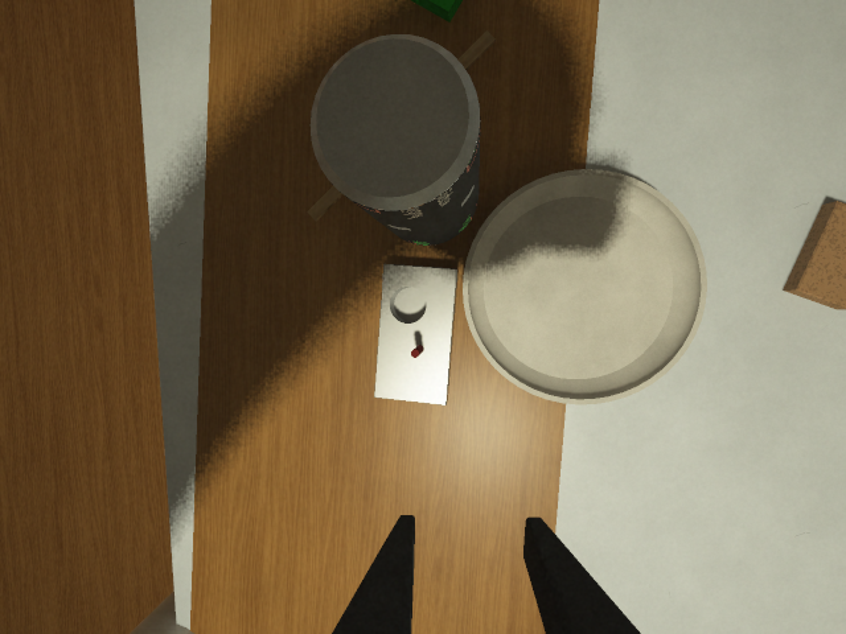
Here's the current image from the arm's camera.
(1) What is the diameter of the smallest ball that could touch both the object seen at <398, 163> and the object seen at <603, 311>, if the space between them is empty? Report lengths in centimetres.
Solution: 1 cm.
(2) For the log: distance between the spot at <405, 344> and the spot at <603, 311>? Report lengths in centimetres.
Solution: 13 cm.
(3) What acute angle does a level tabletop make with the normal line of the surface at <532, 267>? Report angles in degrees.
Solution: 90°.
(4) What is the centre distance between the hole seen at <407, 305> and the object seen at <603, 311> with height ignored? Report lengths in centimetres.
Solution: 10 cm.
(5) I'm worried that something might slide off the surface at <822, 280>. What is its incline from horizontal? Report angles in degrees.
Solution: 0°.
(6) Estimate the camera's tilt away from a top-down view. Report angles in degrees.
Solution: 8°.
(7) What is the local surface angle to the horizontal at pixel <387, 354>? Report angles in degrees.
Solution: 0°.
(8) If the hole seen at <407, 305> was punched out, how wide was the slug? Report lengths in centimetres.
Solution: 2 cm.
